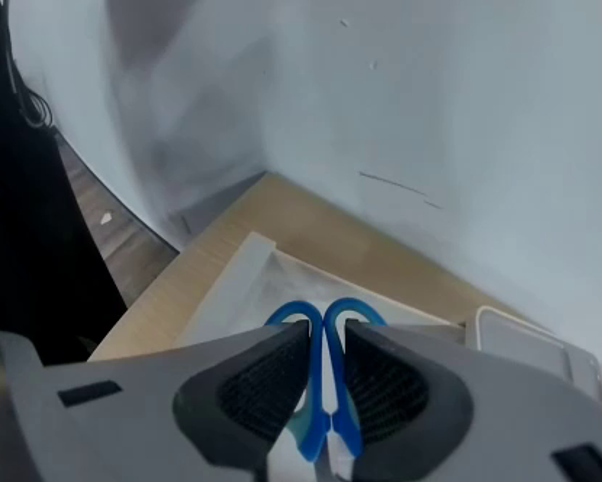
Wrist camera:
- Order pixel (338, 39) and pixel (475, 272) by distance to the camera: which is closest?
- Pixel (338, 39)
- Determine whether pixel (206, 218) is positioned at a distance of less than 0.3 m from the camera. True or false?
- False
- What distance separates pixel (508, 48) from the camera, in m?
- Approximately 0.076 m
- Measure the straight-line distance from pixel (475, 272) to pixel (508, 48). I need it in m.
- Approximately 0.234 m
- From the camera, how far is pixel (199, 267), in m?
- Approximately 0.184 m
